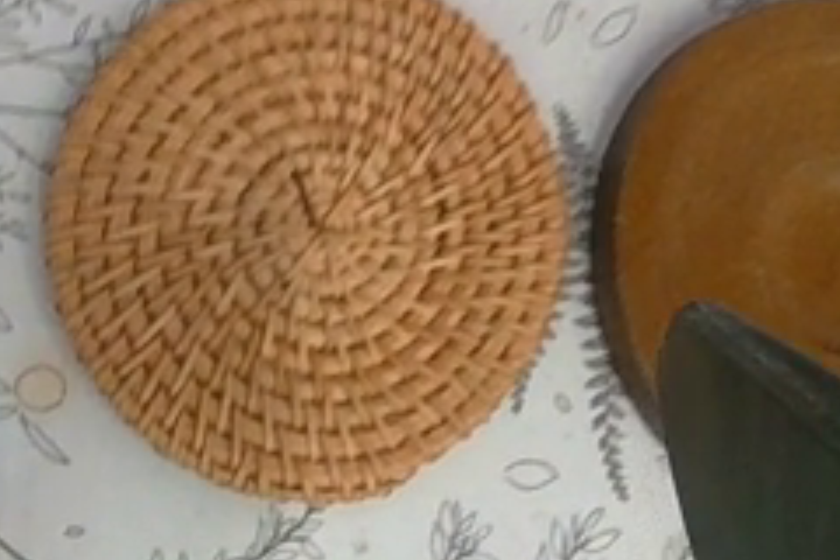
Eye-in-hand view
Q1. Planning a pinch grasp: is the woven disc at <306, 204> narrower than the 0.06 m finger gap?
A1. no

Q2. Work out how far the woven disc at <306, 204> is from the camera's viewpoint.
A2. 0.251 m

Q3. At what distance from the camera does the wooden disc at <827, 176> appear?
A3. 0.282 m

